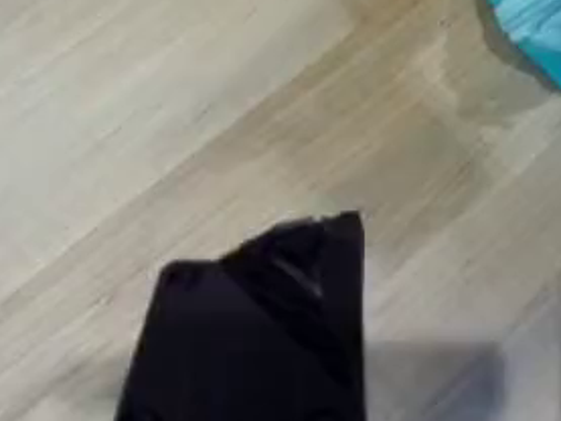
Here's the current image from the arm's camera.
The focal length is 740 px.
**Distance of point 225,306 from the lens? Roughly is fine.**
Approximately 16 cm.

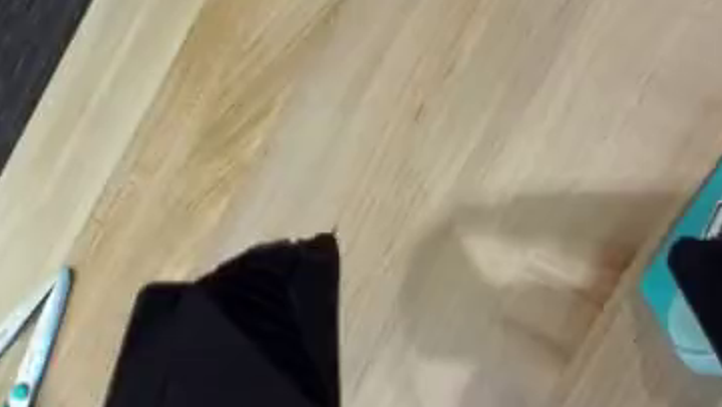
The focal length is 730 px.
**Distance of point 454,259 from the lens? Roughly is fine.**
Approximately 42 cm.

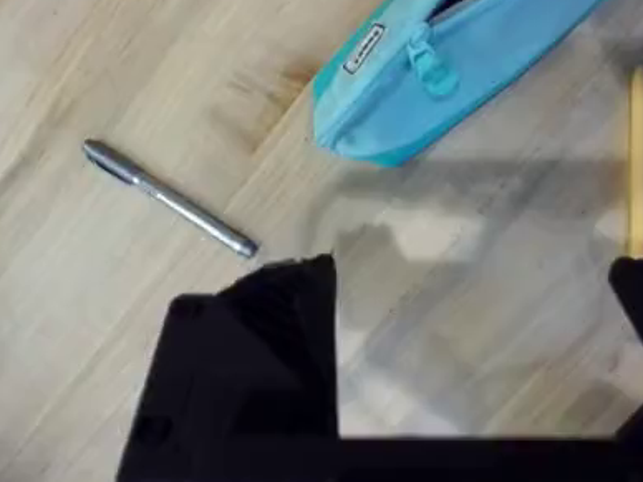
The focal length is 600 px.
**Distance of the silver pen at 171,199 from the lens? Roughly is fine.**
Approximately 42 cm.

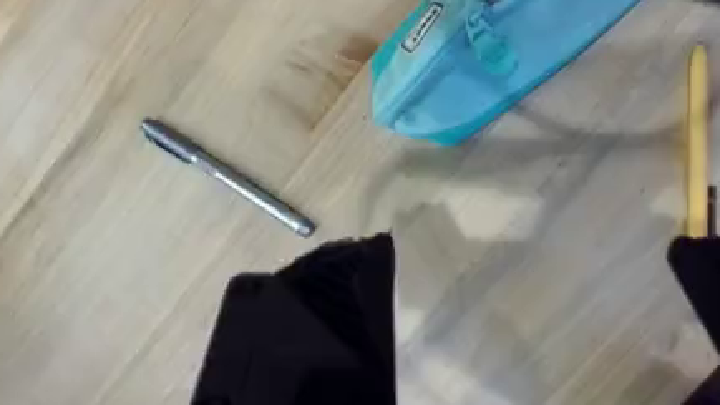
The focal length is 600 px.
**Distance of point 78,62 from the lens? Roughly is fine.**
Approximately 45 cm.

